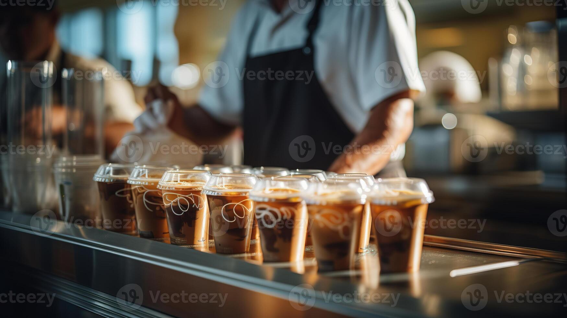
**Question:** Can you tell if point (110, 170) is closer to the camera than the clear plastic dome lid seen at (336, 192)?
**Answer:** no

**Question:** What depth would a depth sensor at the camera report for the plastic cup of iced coffee seen at (400, 222)? Reply in plain English.
**Answer:** Roughly 89.7 centimeters from the viewpoint.

**Question:** I want to know how far point (563, 20) is from the camera. Reply in plain English.
**Answer:** Its depth is about 130.7 centimeters.

**Question:** From the camera's viewpoint, is point (565, 19) closer in than point (120, 258)?
**Answer:** no

**Question:** Estimate, in the real 3D scene, the distance from point (565, 19) to the plastic cup of iced coffee seen at (400, 222). Reply in plain English.
**Answer:** ~66.2 centimeters

**Question:** Point (120, 258) is how far from the clear plastic dome lid seen at (336, 192)? Reply in plain English.
**Answer:** approx 34.7 centimeters

